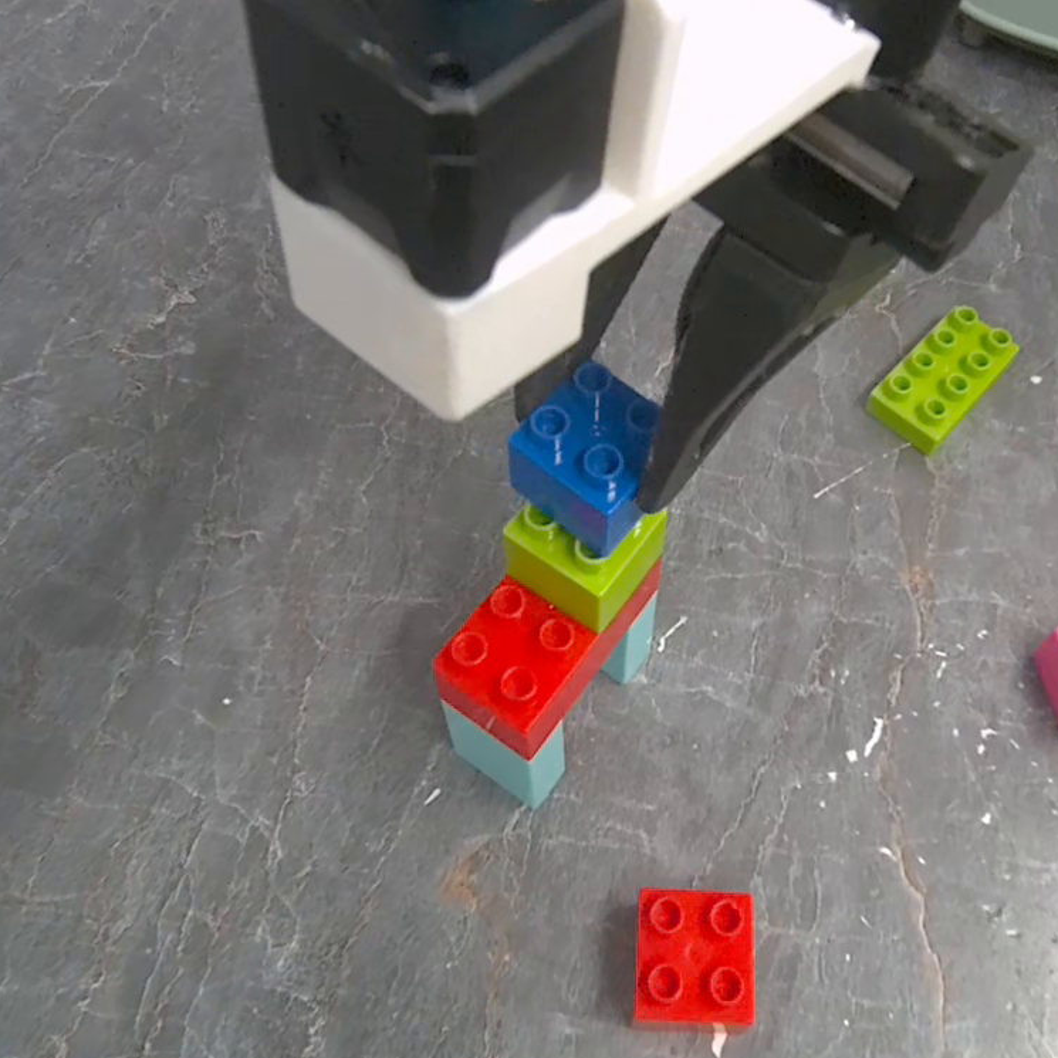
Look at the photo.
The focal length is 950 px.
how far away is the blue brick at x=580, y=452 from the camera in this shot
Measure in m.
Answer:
0.227
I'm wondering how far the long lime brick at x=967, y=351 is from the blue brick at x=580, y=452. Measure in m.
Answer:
0.213
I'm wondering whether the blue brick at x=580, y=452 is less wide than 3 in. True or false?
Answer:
True.
